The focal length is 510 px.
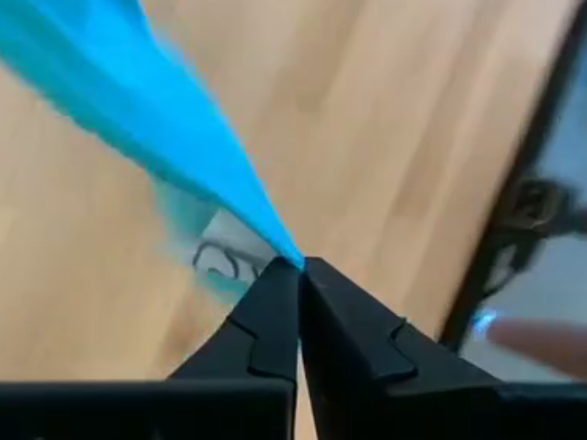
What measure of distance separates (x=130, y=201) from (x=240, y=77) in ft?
0.428

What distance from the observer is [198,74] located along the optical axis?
15.30 inches

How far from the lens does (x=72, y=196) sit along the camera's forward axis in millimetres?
369

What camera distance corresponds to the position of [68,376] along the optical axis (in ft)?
1.250

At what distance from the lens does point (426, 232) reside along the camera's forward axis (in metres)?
0.464

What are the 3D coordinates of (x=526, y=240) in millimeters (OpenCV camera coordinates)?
(199, 17, 454)

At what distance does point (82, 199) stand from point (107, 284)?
68 millimetres

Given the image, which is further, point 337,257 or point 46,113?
point 337,257

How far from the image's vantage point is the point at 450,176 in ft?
1.529

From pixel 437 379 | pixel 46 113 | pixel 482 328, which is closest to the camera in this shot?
pixel 437 379

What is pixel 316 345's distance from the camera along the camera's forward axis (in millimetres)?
90

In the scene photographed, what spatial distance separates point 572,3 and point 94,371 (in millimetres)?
536

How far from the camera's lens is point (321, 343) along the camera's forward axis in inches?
3.38

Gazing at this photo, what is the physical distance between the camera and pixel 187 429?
0.035 m

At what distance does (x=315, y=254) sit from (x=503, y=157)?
7.90 inches

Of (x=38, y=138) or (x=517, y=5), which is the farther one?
(x=517, y=5)

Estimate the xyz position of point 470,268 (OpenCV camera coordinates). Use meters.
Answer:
(0.161, 0.044, 0.481)
